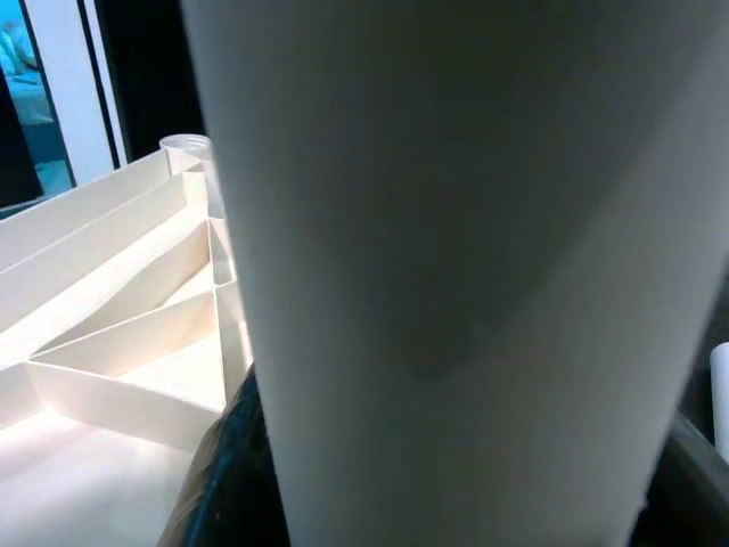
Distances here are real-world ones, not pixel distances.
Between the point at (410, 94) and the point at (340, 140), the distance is 0.3 inches.
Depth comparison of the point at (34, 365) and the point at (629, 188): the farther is the point at (34, 365).
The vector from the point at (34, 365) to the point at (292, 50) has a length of 9.3 inches.
